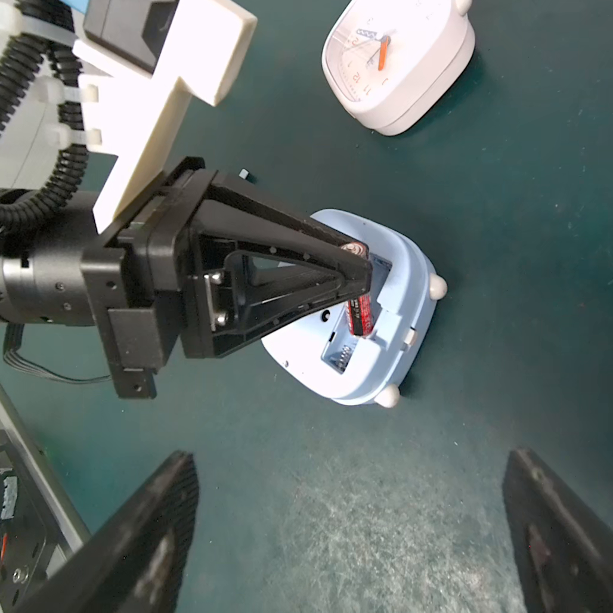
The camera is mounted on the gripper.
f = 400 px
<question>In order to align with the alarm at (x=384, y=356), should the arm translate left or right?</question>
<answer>Right.</answer>
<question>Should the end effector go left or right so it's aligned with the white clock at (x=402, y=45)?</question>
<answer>Right.</answer>
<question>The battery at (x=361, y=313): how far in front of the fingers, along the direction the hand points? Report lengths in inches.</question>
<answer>About 4.1 in.</answer>
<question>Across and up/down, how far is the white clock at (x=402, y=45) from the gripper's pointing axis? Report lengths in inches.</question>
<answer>1.5 in right / 3.2 in up.</answer>
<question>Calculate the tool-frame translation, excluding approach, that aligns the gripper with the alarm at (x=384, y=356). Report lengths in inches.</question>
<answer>0.8 in right / 1.7 in down.</answer>
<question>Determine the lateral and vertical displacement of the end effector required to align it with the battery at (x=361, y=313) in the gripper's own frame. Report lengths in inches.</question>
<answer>0.4 in right / 1.2 in down.</answer>
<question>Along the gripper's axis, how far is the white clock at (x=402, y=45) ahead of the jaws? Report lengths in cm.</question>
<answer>About 21.8 cm.</answer>
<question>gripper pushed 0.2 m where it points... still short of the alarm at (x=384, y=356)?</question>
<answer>No.</answer>
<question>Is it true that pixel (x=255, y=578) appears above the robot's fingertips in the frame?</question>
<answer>No.</answer>
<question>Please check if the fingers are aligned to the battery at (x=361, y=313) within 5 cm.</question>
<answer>Yes.</answer>
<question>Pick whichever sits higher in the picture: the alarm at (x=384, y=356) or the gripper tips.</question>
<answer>The alarm at (x=384, y=356).</answer>
